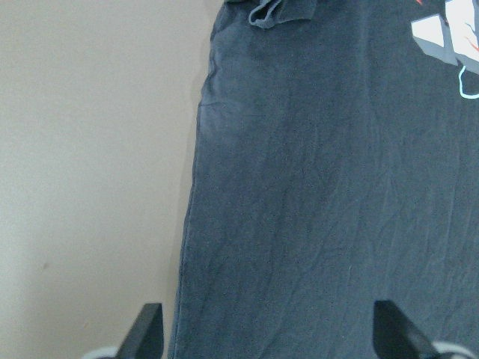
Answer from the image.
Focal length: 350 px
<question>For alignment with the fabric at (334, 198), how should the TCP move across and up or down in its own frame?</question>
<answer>It's 6.6 centimetres right and 2.8 centimetres up.</answer>
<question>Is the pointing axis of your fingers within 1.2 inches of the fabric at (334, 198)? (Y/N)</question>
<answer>N</answer>
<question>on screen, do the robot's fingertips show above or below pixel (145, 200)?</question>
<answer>The robot's fingertips appear below pixel (145, 200) in the picture.</answer>
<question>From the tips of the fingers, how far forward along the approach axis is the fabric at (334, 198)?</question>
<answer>Around 13.5 centimetres forward.</answer>
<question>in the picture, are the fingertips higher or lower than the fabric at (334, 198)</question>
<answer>The fingertips are lower in the picture.</answer>
